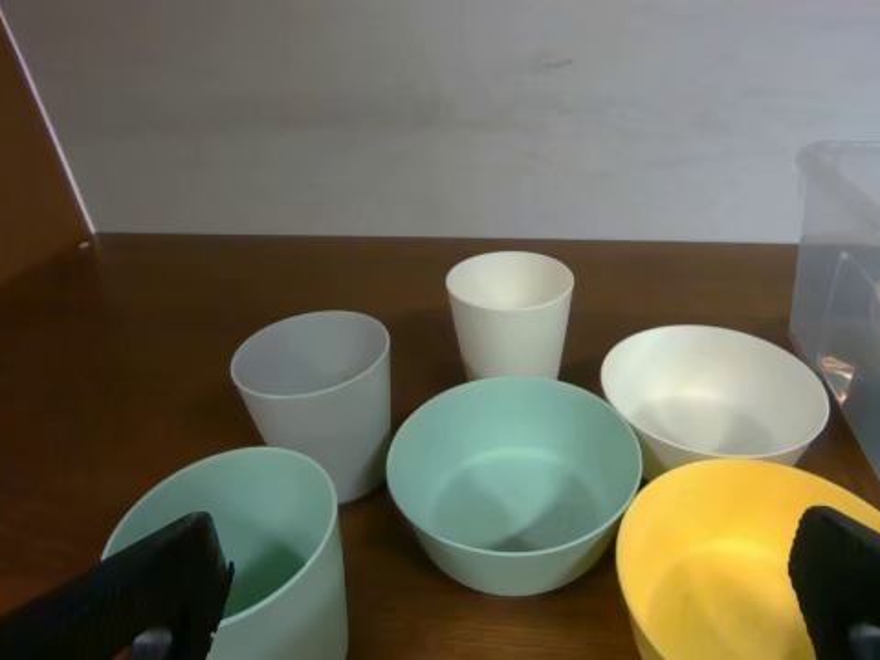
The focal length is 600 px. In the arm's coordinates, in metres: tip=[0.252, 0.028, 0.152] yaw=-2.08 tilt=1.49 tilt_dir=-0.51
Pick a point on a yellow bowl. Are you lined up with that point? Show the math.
Yellow bowl: at (710, 521)
Going straight down, the gripper lands: below the image
Gap right in the image ≈ 0.089 m
Gap up in the image ≈ 0.128 m
Image right, in the arm's axes = (cos(yaw), sin(yaw)) = (cos(-2.08), sin(-2.08)) = (-0.487, -0.873)
Image up, in the arm's axes = (-sin(yaw), cos(yaw)) = (0.873, -0.487)
Move = gap right × image right + gap up × image up = 0.089 × (-0.487, -0.873) + 0.128 × (0.873, -0.487) = (0.068, -0.140) m
Goal = tip + move = (0.252, 0.028) + (0.068, -0.140) = (0.320, -0.112) m
Length of the move = √(0.068² + (-0.140)²) = 0.156 m
Lined up (within 0.02 m)? 0.156 ≥ 0.02, so no
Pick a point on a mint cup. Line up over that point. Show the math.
Mint cup: at (516, 466)
Going straight down, the gripper lands: below the image
Gap right in the image ≈ -0.003 m
Gap up in the image ≈ 0.182 m
Image right, in the arm's axes = (cos(yaw), sin(yaw)) = (cos(-2.08), sin(-2.08)) = (-0.487, -0.873)
Image up, in the arm's axes = (-sin(yaw), cos(yaw)) = (0.873, -0.487)
Move = gap right × image right + gap up × image up = -0.003 × (-0.487, -0.873) + 0.182 × (0.873, -0.487) = (0.160, -0.086) m
Goal = tip + move = (0.252, 0.028) + (0.160, -0.086) = (0.412, -0.058) m
Length of the move = √(0.160² + (-0.086)²) = 0.182 m
Lined up before moving (within 0.02 m)? 0.182 ≥ 0.02, so no
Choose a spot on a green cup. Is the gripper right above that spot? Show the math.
Green cup: at (263, 486)
Going straight down, the gripper lands: below the image
Gap right in the image ≈ -0.102 m
Gap up in the image ≈ 0.107 m
Image right, in the arm's axes = (cos(yaw), sin(yaw)) = (cos(-2.08), sin(-2.08)) = (-0.487, -0.873)
Image up, in the arm's axes = (-sin(yaw), cos(yaw)) = (0.873, -0.487)
Move = gap right × image right + gap up × image up = -0.102 × (-0.487, -0.873) + 0.107 × (0.873, -0.487) = (0.143, 0.037) m
Goal = tip + move = (0.252, 0.028) + (0.143, 0.037) = (0.395, 0.065) m
Length of the move = √(0.143² + 0.037²) = 0.148 m
Lined up (within 0.02 m)? 0.148 ≥ 0.02, so no
